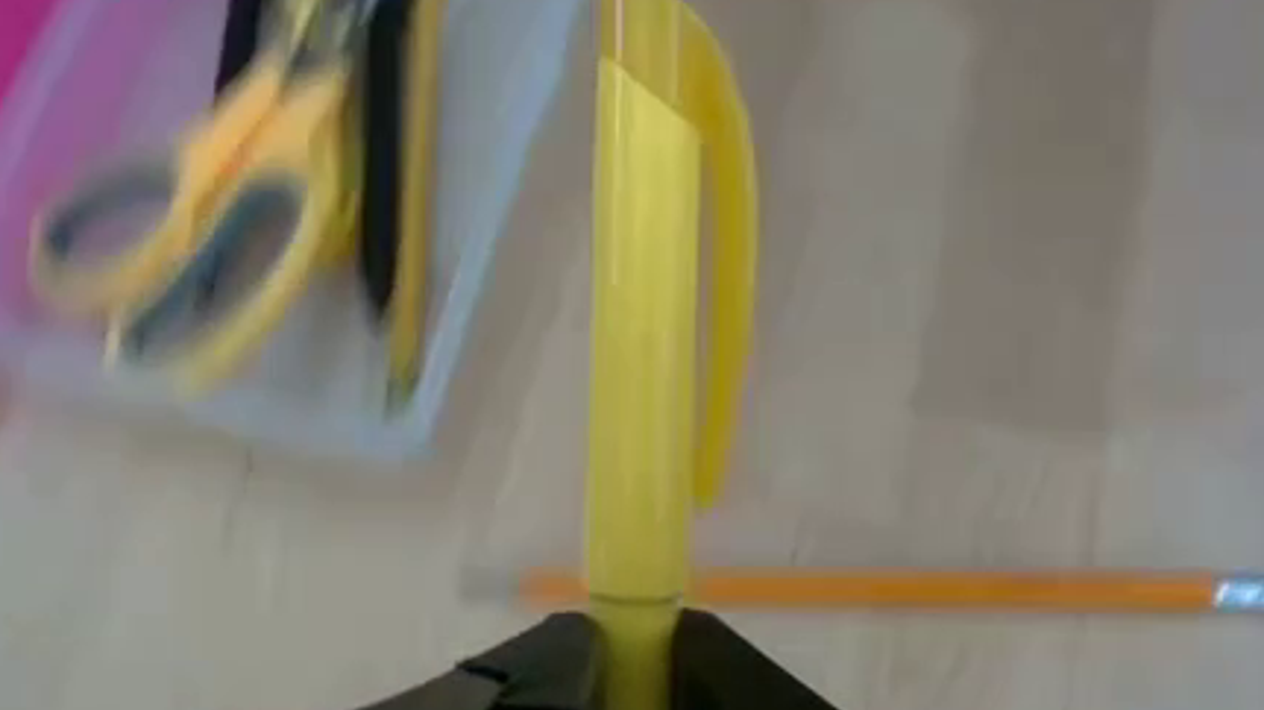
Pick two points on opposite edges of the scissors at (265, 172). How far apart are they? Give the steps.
Real size: about 5.3 cm
Opposite edges: (206, 116), (348, 251)
Size in pixels = sqrt((348 - 206)^2 + (251 - 116)^2) = 196 px
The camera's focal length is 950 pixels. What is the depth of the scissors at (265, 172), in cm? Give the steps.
Depth = focal length * real size / size in pixels = 950 * 5.3 / 196 = 25.7 cm
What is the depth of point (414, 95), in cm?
27.5
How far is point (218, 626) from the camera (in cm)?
23.8
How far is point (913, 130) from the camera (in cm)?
26.2
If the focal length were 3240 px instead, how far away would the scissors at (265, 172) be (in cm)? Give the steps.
Depth = focal length * real size / size in pixels = 3240 * 5.3 / 196 = 87.6 cm
